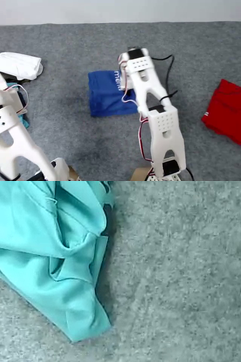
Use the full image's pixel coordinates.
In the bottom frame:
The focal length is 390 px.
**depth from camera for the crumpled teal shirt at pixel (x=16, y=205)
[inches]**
9.7 in

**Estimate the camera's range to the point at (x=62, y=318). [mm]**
254 mm

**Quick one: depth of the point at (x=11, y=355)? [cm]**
27.6 cm

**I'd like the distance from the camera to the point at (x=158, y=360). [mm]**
264 mm

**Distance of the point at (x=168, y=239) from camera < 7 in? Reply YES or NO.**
NO

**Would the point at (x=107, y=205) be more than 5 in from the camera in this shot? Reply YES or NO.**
YES

